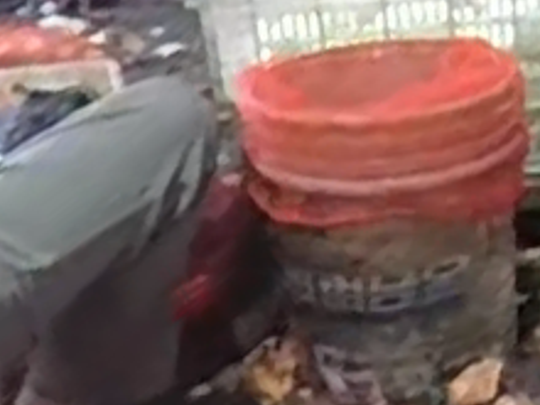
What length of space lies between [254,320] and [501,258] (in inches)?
14.04

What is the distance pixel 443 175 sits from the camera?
154.7 centimetres

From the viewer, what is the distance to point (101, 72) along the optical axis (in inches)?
78.04

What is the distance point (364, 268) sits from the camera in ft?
5.299

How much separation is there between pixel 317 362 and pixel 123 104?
1.518 ft

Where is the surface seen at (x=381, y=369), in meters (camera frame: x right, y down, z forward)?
(0.127, 0.190, 1.612)

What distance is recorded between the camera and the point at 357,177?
154.3 cm

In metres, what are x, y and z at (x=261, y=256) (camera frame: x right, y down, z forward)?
(-0.010, 0.069, 1.817)

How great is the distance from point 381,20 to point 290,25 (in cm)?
11.6

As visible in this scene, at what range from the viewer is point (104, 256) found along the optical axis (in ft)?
4.415

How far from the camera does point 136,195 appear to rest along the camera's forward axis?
1.352 m

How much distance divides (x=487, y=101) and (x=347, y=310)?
295 millimetres

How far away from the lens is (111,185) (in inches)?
52.62

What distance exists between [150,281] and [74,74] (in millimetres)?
646

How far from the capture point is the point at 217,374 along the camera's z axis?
5.957ft

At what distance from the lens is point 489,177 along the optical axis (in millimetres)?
1581

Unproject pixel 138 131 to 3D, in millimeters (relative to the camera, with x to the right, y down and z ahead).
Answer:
(-122, -67, 1344)
